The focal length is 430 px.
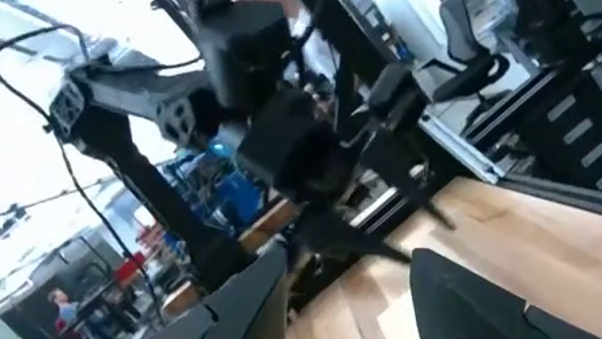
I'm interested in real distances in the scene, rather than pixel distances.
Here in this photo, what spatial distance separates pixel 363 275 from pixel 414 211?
0.13 m

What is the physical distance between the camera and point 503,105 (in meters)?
0.65

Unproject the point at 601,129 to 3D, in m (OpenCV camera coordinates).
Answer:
(0.435, -0.058, 0.609)

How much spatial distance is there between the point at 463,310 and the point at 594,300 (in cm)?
26.6

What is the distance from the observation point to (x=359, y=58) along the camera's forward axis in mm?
606

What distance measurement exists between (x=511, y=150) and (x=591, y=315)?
397 millimetres

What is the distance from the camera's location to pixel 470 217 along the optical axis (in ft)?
1.62

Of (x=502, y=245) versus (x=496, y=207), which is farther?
(x=496, y=207)

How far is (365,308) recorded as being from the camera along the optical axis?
0.49 meters

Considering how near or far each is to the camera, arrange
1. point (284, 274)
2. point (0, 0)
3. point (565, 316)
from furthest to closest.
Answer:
point (0, 0) > point (565, 316) > point (284, 274)

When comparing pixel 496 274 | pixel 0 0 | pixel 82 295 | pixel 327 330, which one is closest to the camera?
pixel 496 274

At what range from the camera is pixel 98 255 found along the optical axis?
5000 mm

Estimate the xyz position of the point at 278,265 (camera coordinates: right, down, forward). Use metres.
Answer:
(-0.005, 0.020, 0.091)

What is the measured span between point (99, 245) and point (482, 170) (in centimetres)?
523.2

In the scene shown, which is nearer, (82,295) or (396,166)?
(396,166)

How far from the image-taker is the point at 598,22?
0.62m

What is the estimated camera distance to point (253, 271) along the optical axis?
0.288 feet

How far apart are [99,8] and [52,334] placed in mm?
3373

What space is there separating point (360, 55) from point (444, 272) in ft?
1.80

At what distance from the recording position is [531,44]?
25.46 inches

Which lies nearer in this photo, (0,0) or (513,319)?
(513,319)

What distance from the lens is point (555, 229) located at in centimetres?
36.3

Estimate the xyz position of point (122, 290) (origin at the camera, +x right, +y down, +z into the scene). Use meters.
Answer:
(-2.099, 1.422, 5.090)
